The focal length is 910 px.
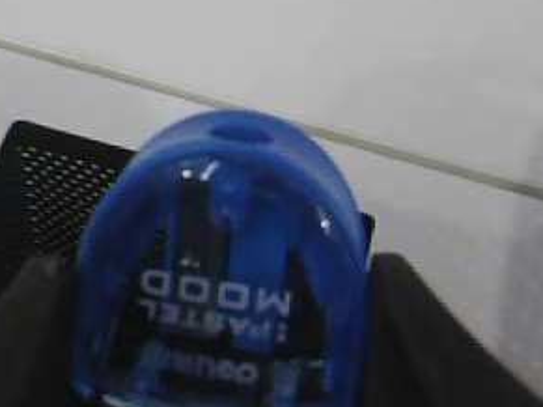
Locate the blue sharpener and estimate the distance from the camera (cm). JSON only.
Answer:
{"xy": [219, 273], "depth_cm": 10.9}

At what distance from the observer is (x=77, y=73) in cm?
31.0

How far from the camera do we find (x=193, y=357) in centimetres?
11.3

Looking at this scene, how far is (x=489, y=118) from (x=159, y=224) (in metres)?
0.235

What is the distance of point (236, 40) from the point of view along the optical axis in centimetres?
32.6

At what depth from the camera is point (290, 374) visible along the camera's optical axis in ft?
0.371

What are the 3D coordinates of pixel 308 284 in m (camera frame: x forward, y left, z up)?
(0.110, -0.004, -0.009)

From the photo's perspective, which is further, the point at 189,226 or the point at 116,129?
the point at 116,129

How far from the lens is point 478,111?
1.063 feet

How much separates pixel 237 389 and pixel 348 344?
14 mm

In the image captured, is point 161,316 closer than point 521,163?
Yes

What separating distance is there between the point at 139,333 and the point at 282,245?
0.021m

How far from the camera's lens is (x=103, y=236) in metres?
0.110

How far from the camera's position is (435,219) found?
0.301m

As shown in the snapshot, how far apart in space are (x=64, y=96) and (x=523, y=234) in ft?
0.515

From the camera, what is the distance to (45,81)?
306mm

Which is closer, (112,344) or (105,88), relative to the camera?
(112,344)

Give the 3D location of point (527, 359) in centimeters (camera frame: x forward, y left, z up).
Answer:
(28.2, -7.4, -4.5)
